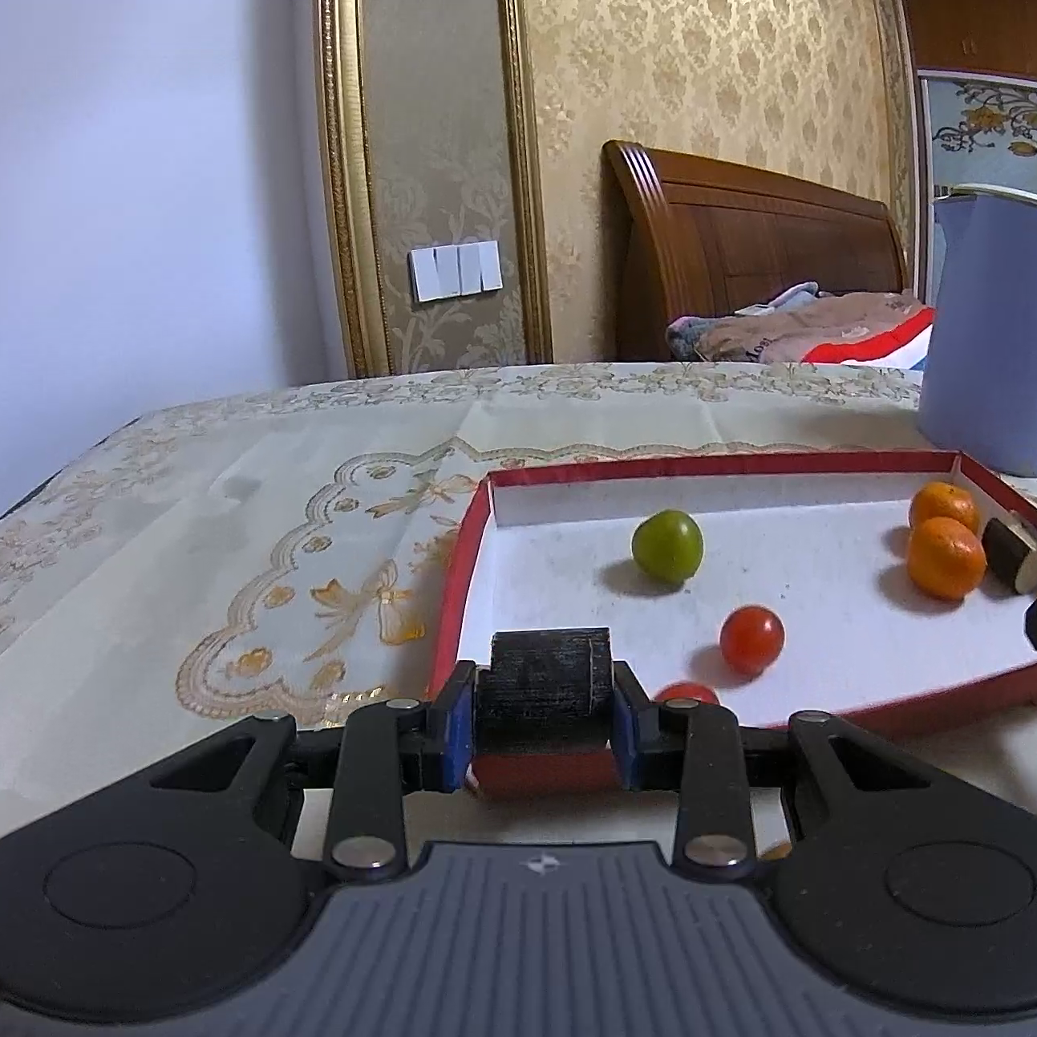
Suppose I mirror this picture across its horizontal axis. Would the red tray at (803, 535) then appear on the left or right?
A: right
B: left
A: right

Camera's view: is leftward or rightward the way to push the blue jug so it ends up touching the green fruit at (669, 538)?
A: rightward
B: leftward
B: leftward

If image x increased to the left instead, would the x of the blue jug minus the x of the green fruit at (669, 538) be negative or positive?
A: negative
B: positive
A: negative

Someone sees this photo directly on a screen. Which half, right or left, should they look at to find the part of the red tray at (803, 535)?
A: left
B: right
B: right

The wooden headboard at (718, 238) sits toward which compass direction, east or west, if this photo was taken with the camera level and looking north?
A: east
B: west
A: east

